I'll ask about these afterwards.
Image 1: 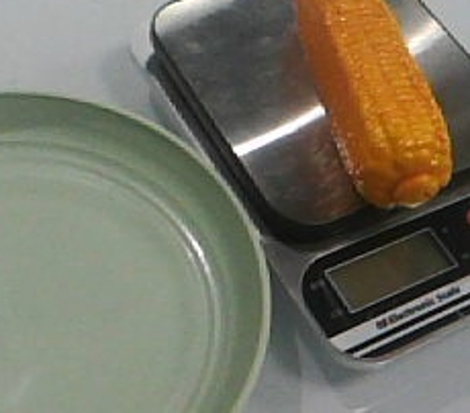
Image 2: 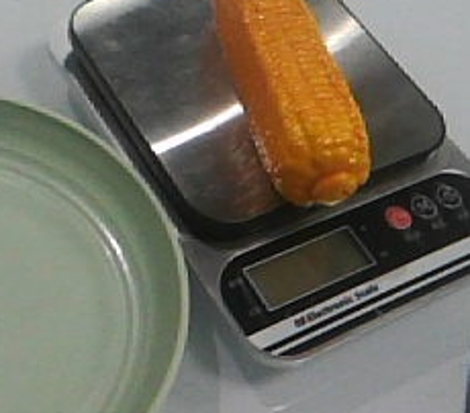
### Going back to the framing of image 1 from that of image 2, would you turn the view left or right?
left

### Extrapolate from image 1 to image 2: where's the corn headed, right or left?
left

